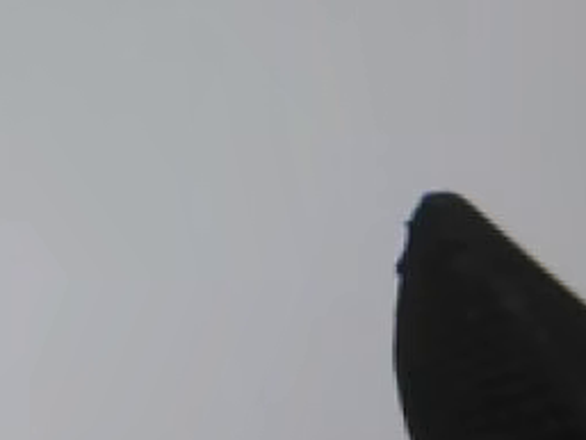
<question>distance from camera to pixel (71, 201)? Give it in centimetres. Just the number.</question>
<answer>37.7</answer>
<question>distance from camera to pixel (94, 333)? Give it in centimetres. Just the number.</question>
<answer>35.6</answer>
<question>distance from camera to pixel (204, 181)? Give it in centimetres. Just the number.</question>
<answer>38.5</answer>
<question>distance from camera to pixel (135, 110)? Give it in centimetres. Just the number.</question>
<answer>39.7</answer>
